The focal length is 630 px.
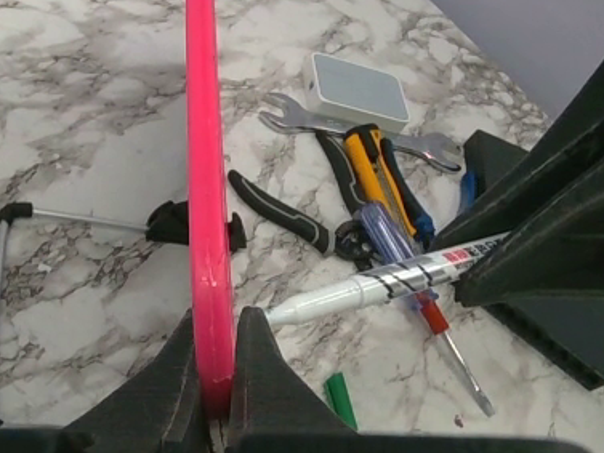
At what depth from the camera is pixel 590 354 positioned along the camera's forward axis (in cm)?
55.4

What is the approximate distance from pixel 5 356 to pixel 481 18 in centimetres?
73.9

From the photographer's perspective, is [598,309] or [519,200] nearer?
[519,200]

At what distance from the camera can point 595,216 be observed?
0.199 meters

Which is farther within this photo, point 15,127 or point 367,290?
point 15,127

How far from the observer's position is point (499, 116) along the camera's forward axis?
759 millimetres

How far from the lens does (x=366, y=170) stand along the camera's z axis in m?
0.565

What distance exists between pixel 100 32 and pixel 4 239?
23.2 centimetres

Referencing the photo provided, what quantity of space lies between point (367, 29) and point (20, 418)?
0.573 metres

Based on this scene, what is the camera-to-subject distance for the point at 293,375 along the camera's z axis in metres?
0.102

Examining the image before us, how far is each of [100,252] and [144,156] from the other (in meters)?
0.099

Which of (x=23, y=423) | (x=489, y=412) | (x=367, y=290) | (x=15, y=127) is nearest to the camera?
(x=367, y=290)

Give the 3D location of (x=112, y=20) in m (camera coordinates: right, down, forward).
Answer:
(-0.171, -0.186, 0.558)

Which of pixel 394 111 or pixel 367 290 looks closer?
pixel 367 290

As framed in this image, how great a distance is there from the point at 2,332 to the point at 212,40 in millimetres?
302

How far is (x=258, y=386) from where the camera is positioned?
9.5 cm

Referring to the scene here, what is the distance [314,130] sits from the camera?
1.933ft

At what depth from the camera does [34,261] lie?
0.396m

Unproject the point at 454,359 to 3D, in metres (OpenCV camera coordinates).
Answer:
(0.121, 0.107, 0.511)

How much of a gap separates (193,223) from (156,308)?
33.2cm

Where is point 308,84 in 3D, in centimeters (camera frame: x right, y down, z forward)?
(0.5, -13.9, 62.0)

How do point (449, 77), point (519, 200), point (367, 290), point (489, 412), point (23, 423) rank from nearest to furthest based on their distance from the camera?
point (367, 290) < point (519, 200) < point (23, 423) < point (489, 412) < point (449, 77)

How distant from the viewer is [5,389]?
345 millimetres
